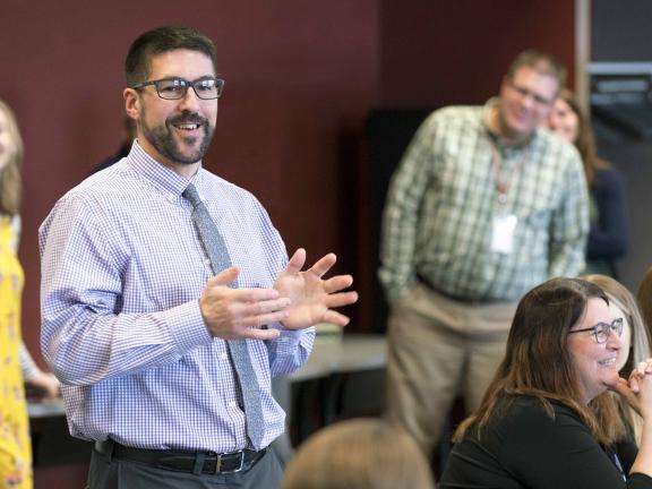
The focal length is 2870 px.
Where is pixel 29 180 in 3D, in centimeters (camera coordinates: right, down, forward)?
(-112, -24, 1088)

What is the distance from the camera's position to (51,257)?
532 cm

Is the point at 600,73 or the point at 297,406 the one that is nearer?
the point at 297,406

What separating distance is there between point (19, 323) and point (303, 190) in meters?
2.69

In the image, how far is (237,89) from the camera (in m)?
12.5

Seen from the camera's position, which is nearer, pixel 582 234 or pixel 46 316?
pixel 46 316

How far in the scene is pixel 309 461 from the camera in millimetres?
3318

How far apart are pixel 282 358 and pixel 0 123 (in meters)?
3.92

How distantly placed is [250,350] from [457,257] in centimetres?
473

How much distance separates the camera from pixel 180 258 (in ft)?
17.7

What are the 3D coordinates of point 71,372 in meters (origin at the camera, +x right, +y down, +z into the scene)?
(-0.46, 0.23, 5.17)

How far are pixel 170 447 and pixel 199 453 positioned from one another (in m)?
0.06

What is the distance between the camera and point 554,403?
19.5 ft

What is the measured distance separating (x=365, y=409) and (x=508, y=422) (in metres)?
6.72

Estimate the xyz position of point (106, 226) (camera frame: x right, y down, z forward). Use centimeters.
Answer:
(-40, -3, 530)

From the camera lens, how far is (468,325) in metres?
10.4

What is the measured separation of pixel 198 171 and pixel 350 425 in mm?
2363

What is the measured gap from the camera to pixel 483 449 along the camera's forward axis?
19.4ft

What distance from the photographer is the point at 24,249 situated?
1092 centimetres

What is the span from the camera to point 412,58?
14.4 meters

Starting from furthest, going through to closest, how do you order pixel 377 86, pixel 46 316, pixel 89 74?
pixel 377 86
pixel 89 74
pixel 46 316

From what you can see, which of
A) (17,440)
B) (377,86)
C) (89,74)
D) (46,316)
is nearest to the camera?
(46,316)
